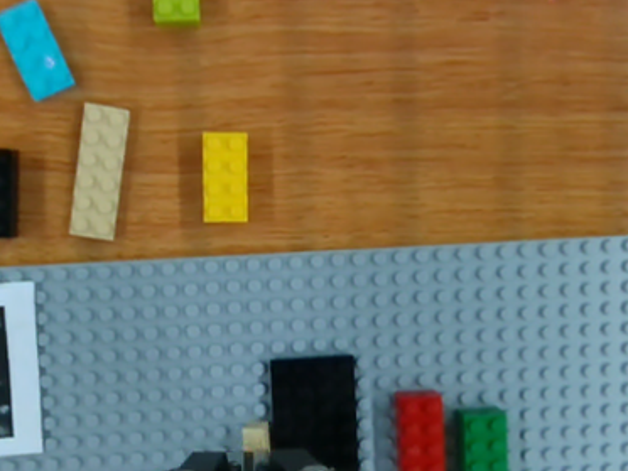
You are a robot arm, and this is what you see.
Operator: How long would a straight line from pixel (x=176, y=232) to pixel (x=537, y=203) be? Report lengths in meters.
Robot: It's about 0.14 metres.
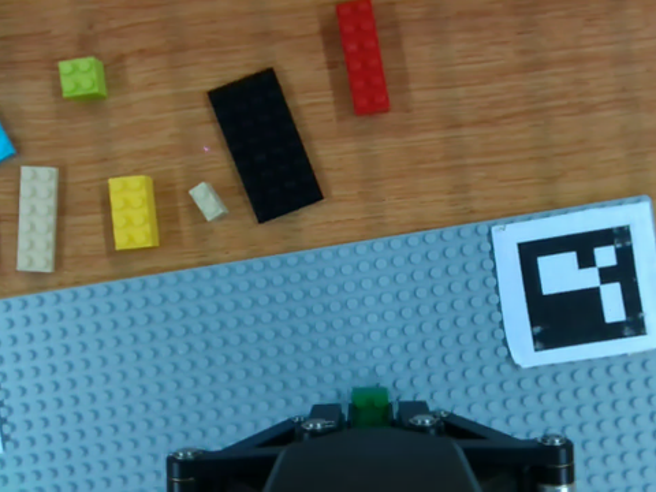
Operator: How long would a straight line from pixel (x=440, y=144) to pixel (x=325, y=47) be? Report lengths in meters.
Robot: It's about 0.07 metres.
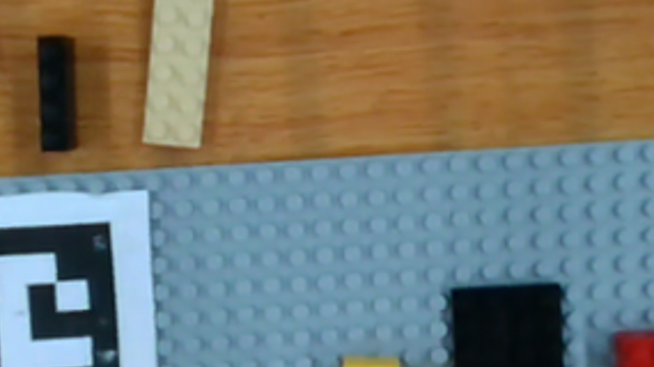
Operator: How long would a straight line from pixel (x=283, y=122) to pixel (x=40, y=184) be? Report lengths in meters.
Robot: It's about 0.07 metres.
